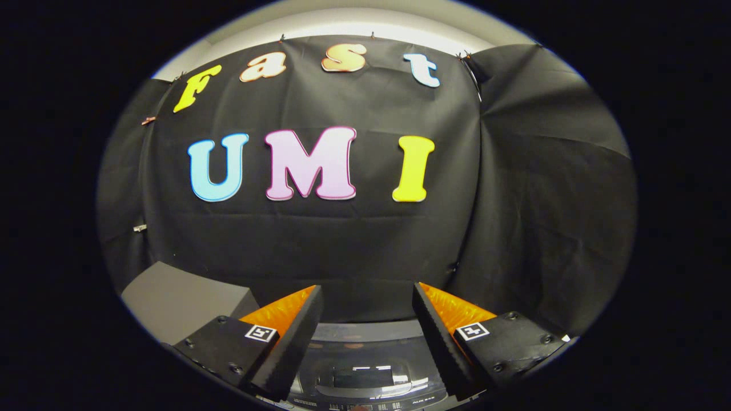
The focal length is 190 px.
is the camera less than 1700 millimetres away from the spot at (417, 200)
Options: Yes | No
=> Yes
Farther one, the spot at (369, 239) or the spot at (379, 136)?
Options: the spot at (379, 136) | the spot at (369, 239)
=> the spot at (369, 239)
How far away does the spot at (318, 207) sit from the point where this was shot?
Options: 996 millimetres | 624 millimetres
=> 624 millimetres
